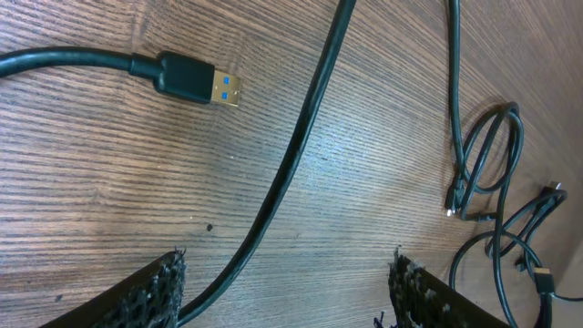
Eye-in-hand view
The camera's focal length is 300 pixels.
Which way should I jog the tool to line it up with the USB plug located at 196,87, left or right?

left

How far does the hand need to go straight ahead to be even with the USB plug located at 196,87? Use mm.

38

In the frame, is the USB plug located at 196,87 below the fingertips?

no

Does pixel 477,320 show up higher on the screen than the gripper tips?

no

